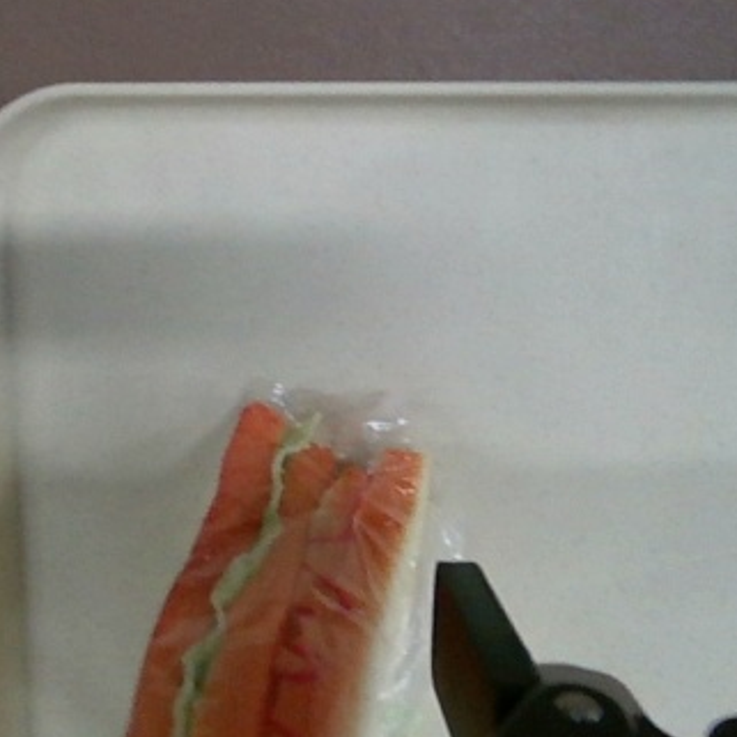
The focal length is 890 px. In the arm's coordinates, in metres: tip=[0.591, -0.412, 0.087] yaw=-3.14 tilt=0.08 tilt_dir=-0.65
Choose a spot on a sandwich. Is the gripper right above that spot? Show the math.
Sandwich: at (288, 644)
Spot straight below the gripper: (214, 461)
Gap right in the image: about 0.020 m
Gap up in the image: about -0.018 m
Image right, in the arm's axes = (cos(yaw), sin(yaw)) = (cos(-3.14), sin(-3.14)) = (-1.000, -0.002)
Image up, in the arm's axes = (-sin(yaw), cos(yaw)) = (0.002, -1.000)
Move = gap right * image right + gap up * image up = 0.020 * (-1.000, -0.002) + (-0.018) * (0.002, -1.000) = (-0.020, 0.018) m
New position = tip + move = (0.591, -0.412) + (-0.020, 0.018) = (0.571, -0.394) m
Length of the move = sqrt((-0.020)^2 + 0.018^2) = 0.027 m
Lined up (within 0.02 m)? 0.027 >= 0.02, so no
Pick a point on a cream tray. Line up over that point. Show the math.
Cream tray: at (655, 301)
Spot straight below the gripper: (214, 461)
Gap right in the image: about 0.116 m
Gap up in the image: about 0.040 m
Image right, in the arm's axes = (cos(yaw), sin(yaw)) = (cos(-3.14), sin(-3.14)) = (-1.000, -0.002)
Image up, in the arm's axes = (-sin(yaw), cos(yaw)) = (0.002, -1.000)
Move = gap right * image right + gap up * image up = 0.116 * (-1.000, -0.002) + 0.040 * (0.002, -1.000) = (-0.116, -0.040) m
New position = tip + move = (0.591, -0.412) + (-0.116, -0.040) = (0.475, -0.452) m
Length of the move = sqrt((-0.116)^2 + (-0.040)^2) = 0.123 m
Lined up already (within 0.02 m)? 0.123 >= 0.02, so no
